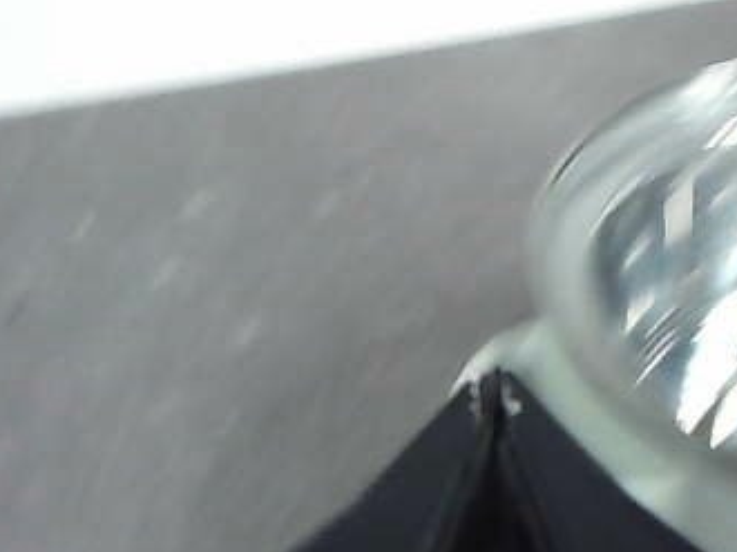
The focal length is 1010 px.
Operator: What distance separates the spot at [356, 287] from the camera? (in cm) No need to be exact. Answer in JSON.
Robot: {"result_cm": 53}
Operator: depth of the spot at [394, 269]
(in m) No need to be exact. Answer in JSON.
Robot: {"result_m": 0.54}
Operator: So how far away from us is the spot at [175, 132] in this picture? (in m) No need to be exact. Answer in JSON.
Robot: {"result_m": 0.70}
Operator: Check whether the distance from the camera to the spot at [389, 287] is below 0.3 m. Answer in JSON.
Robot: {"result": false}
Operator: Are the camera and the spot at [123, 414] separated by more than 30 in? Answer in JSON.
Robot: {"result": false}
